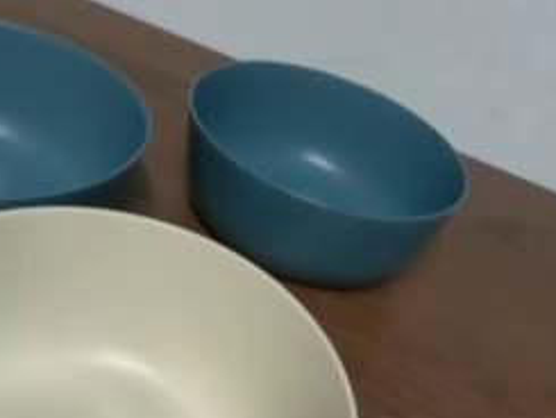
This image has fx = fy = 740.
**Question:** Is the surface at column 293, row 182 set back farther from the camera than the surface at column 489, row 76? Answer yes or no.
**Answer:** No

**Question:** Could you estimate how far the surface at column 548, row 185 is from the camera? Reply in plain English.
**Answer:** About 60.1 cm.

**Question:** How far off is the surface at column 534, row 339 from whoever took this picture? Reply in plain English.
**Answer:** I'd estimate 42.7 cm.

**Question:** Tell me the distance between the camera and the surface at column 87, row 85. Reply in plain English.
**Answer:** The camera is 40.0 cm from the surface at column 87, row 85.

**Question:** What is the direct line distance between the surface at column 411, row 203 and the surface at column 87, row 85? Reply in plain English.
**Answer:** About 20.3 cm apart.

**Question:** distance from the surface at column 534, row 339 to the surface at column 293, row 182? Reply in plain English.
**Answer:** About 17.6 cm.

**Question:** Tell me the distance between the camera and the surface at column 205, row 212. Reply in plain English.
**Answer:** The camera is 40.4 cm from the surface at column 205, row 212.

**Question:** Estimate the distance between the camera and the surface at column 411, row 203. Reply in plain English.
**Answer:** Maybe 45.3 cm.

